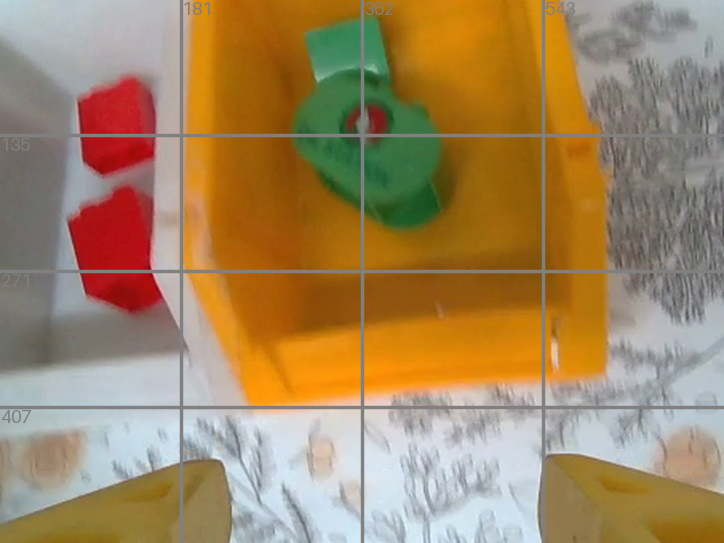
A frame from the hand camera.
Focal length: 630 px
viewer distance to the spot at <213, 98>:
20.5 cm
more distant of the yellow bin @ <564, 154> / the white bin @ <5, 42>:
the white bin
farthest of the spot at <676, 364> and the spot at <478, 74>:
the spot at <478, 74>
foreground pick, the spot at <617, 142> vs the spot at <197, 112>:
the spot at <197, 112>
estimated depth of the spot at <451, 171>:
25.1 cm
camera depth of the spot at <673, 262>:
22.6 cm
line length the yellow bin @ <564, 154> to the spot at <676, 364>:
9.8 cm
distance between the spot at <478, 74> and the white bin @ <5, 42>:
20.9 cm
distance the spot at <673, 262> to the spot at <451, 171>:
9.0 cm
